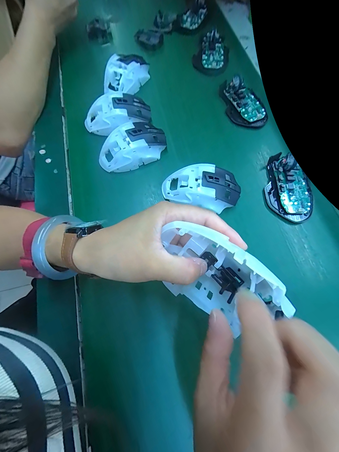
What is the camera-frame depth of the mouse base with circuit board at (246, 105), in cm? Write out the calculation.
Opposite edges: (224, 81), (261, 128)
Real size across the line of sight ≈ 11.2 cm
Apparent size = √((261 - 224)² + (128 - 81)²) = 60 px
Focal length ≈ 190 px
Depth = focal length · real size / apparent size = 190 · 11.2 / 60 = 35.5 cm
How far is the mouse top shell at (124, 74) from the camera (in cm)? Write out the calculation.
Opposite edges: (104, 75), (150, 76)
Real size across the line of sight ≈ 8.9 cm
Apparent size = √((150 - 104)² + (76 - 75)²) = 46 px
Depth = focal length · real size / apparent size = 190 · 8.9 / 46 = 36.8 cm
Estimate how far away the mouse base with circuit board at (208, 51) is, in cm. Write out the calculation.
Opposite edges: (213, 27), (213, 75)
Real size across the line of sight ≈ 10.1 cm
Apparent size = 75 - 27 = 48 px
Depth = focal length · real size / apparent size = 190 · 10.1 / 48 = 40.0 cm
